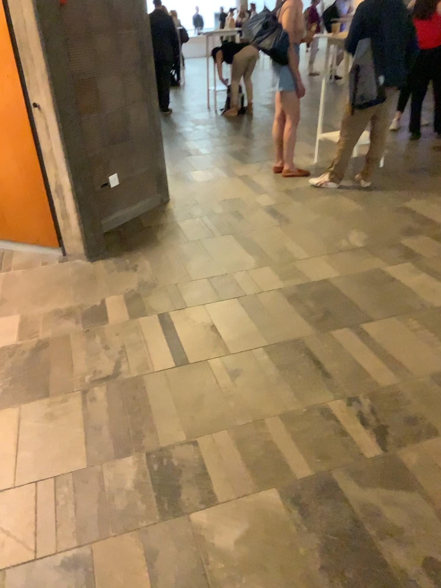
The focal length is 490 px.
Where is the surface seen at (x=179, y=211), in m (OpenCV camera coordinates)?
(-0.34, -0.64, 4.09)

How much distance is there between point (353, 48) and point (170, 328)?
2771mm

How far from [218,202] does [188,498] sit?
296 cm

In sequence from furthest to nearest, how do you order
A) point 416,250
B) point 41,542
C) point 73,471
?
point 416,250 → point 73,471 → point 41,542

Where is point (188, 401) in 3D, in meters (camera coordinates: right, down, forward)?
(-0.13, 0.48, 2.05)

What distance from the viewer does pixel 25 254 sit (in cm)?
351

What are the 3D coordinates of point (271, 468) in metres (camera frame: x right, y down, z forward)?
(0.18, 0.64, 1.72)

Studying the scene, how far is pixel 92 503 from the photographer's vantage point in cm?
163

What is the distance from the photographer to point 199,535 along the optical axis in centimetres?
150

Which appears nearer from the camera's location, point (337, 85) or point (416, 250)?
point (416, 250)

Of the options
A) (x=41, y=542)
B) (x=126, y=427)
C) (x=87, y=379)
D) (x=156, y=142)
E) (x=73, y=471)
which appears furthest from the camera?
(x=156, y=142)

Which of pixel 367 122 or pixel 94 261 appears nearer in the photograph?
pixel 94 261

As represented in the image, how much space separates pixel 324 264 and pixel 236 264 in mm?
558

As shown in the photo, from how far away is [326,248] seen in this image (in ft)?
10.9

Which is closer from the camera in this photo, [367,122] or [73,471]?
[73,471]

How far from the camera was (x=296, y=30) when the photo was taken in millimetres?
4219

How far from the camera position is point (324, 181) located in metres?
4.49

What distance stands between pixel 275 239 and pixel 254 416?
178cm

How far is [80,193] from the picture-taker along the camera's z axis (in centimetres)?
319

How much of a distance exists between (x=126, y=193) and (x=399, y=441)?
2930mm

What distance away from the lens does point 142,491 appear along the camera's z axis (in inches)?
65.3

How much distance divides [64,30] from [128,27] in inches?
24.4

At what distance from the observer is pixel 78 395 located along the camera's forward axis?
6.97ft
